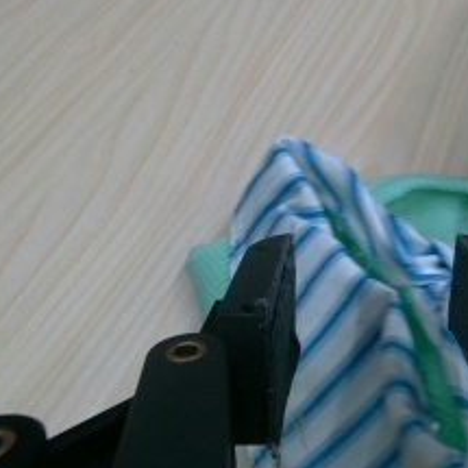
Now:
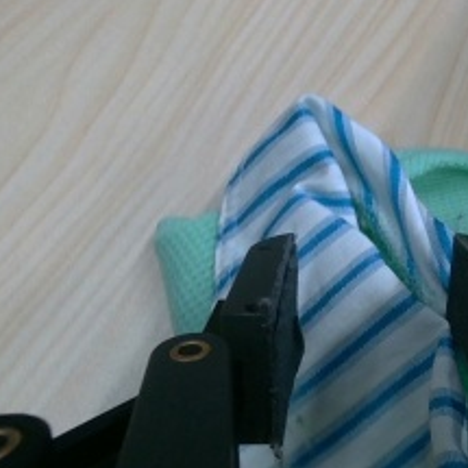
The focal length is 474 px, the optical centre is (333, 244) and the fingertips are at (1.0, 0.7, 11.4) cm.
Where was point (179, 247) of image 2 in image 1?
[203, 265]
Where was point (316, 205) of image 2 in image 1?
[296, 219]
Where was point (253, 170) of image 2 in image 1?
[251, 199]
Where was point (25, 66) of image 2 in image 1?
[83, 134]
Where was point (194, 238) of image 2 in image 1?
[214, 257]
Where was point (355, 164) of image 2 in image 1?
[326, 183]
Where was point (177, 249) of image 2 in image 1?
[201, 267]
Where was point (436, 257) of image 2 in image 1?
[394, 248]
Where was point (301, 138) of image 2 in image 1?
[280, 169]
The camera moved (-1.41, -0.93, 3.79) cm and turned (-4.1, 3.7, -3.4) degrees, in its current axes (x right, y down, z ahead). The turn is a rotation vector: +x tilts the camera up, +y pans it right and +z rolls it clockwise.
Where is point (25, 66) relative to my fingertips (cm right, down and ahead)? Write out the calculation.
In image 1: (83, 134)
Lens distortion: small, but the shift is too small to rely on once the turn is undone
Depth ≈ 19.4 cm
Right of the camera ≈ -12.8 cm
Down from the camera ≈ -7.4 cm
Offset = (right, down, depth) − fingertips = (-12.8, -7.4, 19.4) − (1.0, 0.7, 11.4) = (-13.8, -8.1, 8.0) cm
Between the fingers? no
